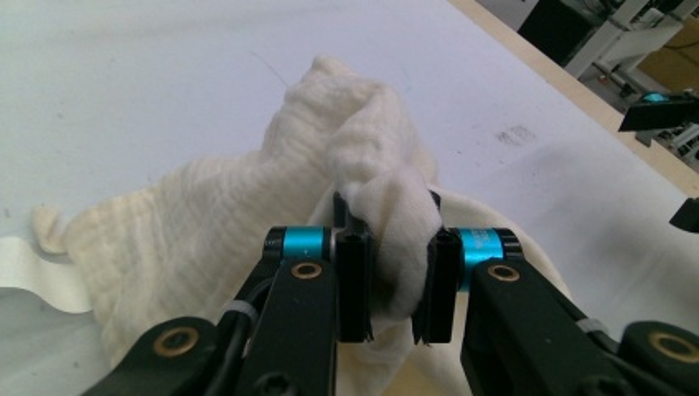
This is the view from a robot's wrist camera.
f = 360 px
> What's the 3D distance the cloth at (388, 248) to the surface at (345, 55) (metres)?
0.316 meters
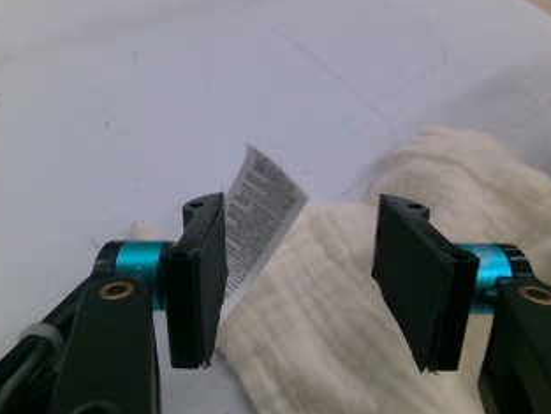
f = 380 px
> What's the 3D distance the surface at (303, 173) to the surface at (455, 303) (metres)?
0.147 meters
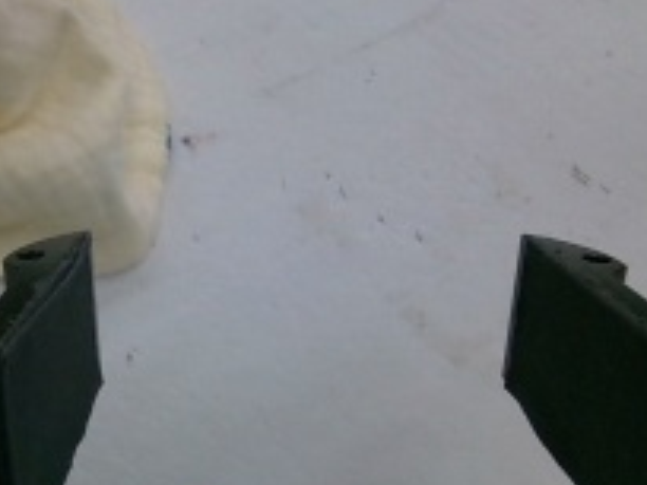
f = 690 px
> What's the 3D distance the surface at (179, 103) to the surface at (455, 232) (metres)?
0.112 meters
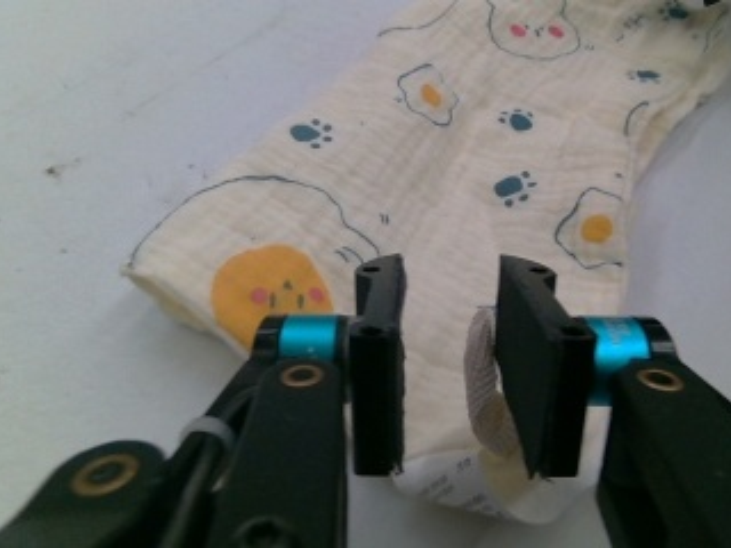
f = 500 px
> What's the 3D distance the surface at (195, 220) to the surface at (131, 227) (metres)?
0.045 meters
